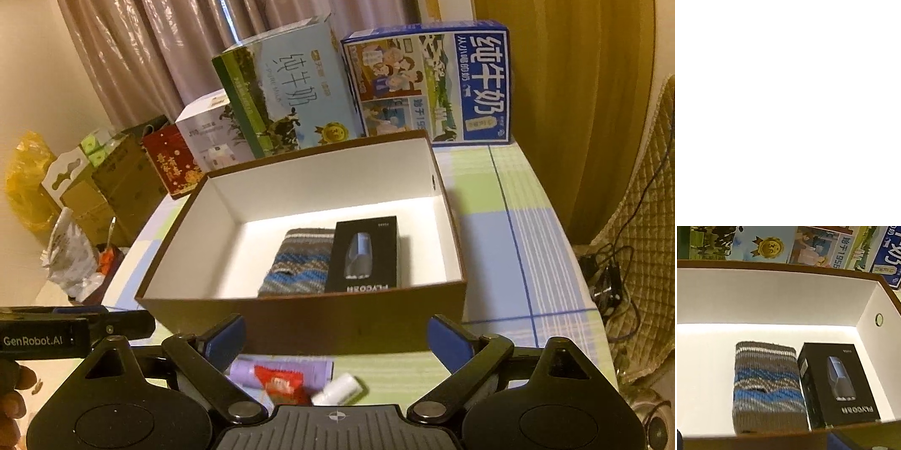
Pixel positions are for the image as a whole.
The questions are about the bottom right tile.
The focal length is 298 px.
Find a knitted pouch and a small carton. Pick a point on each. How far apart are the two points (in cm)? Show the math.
Knitted pouch: pixel (768, 388), depth ≈ 36.7 cm
Small carton: pixel (837, 384), depth ≈ 35.9 cm
Offset across the image ≈ 8.6 cm
Depth offset = 36.7 − 35.9 = 0.8 cm
Distance = √(offset across the image² + depth offset²) = √(8.6² + 0.8²) = 8.6 cm
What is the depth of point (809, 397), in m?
0.37
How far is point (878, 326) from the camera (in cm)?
43.5
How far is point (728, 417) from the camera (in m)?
0.36
